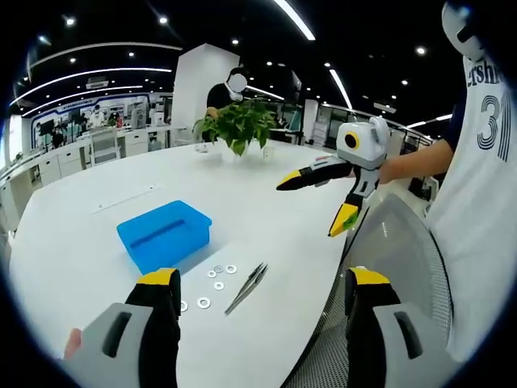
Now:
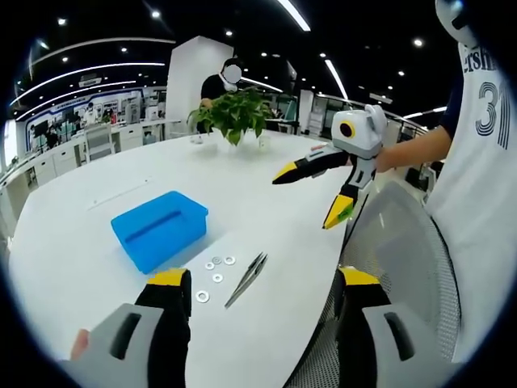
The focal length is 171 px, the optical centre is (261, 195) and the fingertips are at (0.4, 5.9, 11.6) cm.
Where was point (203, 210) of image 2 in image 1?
[206, 220]
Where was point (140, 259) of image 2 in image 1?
[145, 265]
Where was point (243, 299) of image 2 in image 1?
[243, 307]
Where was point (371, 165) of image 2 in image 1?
[375, 175]
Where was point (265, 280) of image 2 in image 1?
[265, 289]
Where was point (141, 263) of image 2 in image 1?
[145, 269]
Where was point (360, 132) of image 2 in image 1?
[364, 143]
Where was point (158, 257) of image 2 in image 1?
[162, 263]
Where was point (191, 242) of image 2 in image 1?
[194, 251]
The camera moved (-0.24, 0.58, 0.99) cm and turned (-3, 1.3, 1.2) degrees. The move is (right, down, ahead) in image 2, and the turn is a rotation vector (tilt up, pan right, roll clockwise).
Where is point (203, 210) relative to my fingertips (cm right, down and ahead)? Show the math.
Match in image 1: (206, 220)
Lens distortion: small
With the camera's turn undone = (206, 220) rotated by (3, -1.3, -1.2) degrees = (203, 212)
Shift in y = 212 - 210 = 2 px, too small to triangulate
Depth by eye ≈ 30.4 cm
Right of the camera ≈ -10.9 cm
Down from the camera ≈ 2.8 cm
Offset = (right, down, depth) - fingertips = (-10.9, 2.8, 30.4) - (0.4, 5.9, 11.6) = (-11.3, -3.1, 18.8) cm
Between the fingers? no
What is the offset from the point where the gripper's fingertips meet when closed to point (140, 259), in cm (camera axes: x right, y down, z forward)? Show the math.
Match in image 1: (145, 265)
Lens distortion: too large to triangulate
Depth by eye ≈ 19.0 cm
Right of the camera ≈ -17.6 cm
Down from the camera ≈ 9.4 cm
Offset = (right, down, depth) - fingertips = (-17.6, 9.4, 19.0) - (0.4, 5.9, 11.6) = (-18.0, 3.5, 7.4) cm
Between the fingers? no
